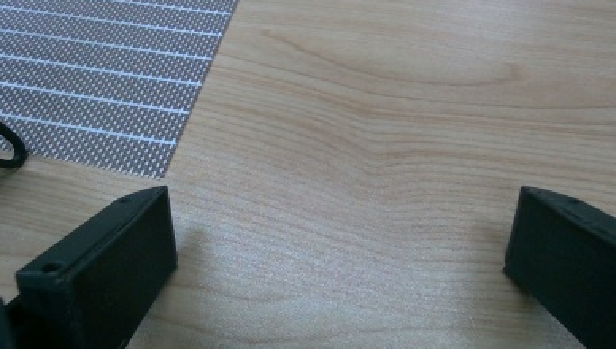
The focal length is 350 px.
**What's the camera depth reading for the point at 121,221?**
6.7 cm

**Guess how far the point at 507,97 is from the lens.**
12.2 cm

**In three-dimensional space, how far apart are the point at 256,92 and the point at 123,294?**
8.0 cm

